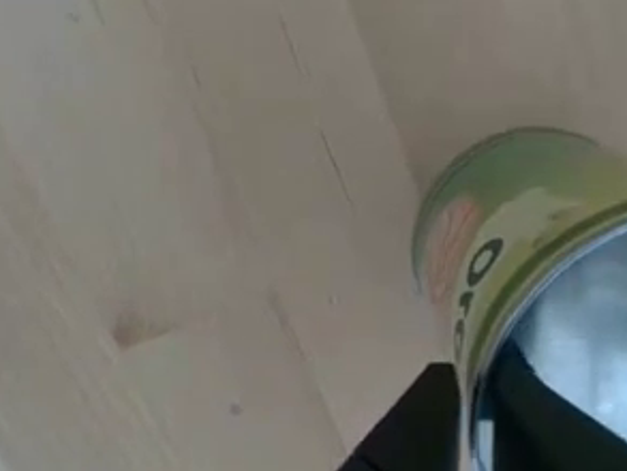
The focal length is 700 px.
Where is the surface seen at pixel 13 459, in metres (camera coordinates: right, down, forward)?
(-0.087, 0.066, 0.211)

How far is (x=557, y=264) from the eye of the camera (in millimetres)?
93

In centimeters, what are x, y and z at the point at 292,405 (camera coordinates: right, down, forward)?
(-0.6, 5.0, 20.2)

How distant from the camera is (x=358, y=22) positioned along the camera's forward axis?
175 millimetres

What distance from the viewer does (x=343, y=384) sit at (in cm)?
20.0

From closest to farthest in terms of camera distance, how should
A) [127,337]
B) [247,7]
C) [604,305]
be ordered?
[604,305]
[247,7]
[127,337]

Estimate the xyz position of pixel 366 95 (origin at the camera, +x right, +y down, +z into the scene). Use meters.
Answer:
(0.014, -0.036, 0.179)

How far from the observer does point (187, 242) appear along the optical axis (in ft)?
0.63

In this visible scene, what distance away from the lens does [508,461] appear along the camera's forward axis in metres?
0.09

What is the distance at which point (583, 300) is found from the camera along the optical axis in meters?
0.11

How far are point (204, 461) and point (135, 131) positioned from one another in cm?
9.7

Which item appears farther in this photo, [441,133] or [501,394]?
[441,133]

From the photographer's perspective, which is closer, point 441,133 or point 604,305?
point 604,305

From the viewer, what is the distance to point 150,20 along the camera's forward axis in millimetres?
178

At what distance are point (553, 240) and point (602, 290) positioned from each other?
0.02m

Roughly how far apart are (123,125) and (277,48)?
44 mm

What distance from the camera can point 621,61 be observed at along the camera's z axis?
17.3 cm

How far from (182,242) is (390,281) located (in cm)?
5.7

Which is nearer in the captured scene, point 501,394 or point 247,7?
point 501,394

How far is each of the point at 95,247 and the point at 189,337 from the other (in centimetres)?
3.5

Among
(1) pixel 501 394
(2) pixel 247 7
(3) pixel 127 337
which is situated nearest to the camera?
(1) pixel 501 394

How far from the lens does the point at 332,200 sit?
0.19 metres

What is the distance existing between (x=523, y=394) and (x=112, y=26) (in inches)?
5.46
